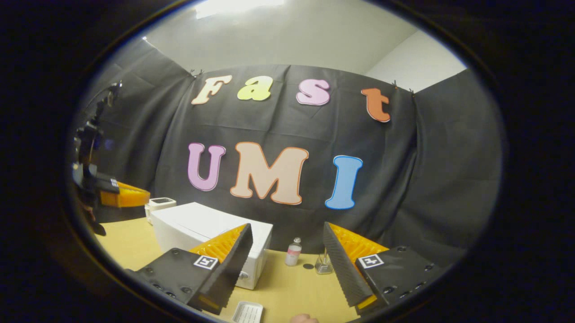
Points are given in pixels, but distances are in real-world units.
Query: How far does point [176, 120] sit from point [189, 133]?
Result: ~0.168 meters
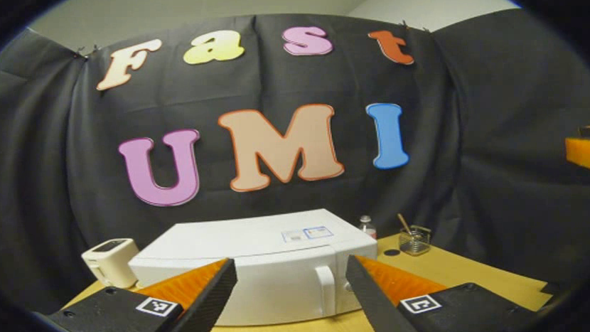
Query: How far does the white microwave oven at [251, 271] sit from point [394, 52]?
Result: ~0.965 meters
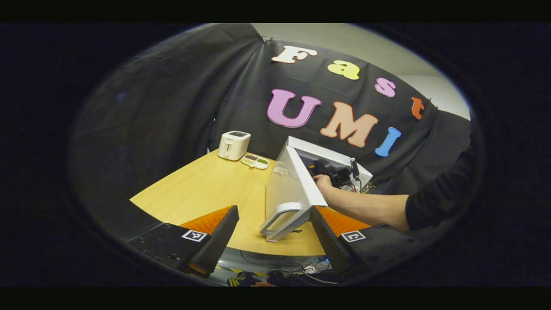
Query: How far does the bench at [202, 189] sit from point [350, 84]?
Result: ~1.008 meters
